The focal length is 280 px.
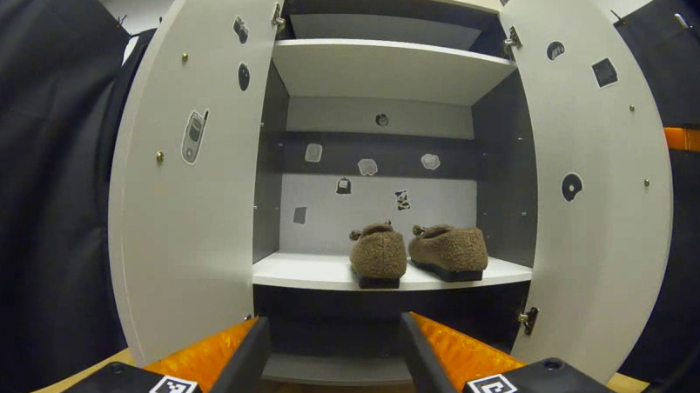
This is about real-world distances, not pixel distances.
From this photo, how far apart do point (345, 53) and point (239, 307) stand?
53.4 cm

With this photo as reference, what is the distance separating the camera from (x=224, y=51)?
255 mm

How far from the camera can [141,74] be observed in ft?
0.470

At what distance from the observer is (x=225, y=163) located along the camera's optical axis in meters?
0.300

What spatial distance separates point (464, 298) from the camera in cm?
65.4

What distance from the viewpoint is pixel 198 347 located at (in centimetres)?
9.7

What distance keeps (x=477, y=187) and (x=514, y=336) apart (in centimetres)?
43.7

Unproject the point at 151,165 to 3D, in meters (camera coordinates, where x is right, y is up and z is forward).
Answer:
(-0.145, 0.025, 0.165)

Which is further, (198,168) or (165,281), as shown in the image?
(198,168)

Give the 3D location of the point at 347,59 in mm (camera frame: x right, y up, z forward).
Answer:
(-1, 315, 502)

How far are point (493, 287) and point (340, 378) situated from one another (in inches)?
15.55

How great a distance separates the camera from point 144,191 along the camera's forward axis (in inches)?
6.24

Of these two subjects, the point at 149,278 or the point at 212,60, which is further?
the point at 212,60

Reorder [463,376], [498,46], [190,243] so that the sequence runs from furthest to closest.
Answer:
[498,46], [190,243], [463,376]

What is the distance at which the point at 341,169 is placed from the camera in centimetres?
69.7

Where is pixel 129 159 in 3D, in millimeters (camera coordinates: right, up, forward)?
(-145, 27, 139)

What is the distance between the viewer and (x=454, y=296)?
25.74 inches

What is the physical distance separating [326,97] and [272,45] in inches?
11.06

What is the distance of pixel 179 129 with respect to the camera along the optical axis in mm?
198

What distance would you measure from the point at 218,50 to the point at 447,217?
0.652 metres

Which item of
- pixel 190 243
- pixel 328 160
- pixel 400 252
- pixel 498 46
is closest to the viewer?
pixel 190 243

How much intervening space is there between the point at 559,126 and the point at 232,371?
0.516 meters
